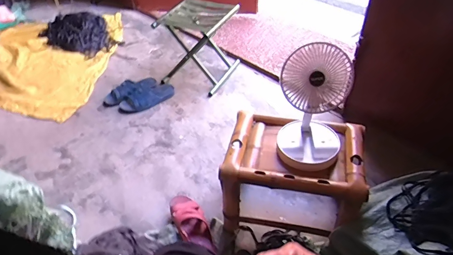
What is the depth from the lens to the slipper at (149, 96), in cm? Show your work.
Edge pixels: (118, 109), (174, 88)
Physical span parallel to the image plane ~ 25.6 cm
Apparent span = sqrt((174 - 118)**2 + (109 - 88)**2) = 60 px
Focal length ~ 350 px
Depth = focal length * physical span / apparent span = 350 * 25.6 / 60 = 149.3 cm
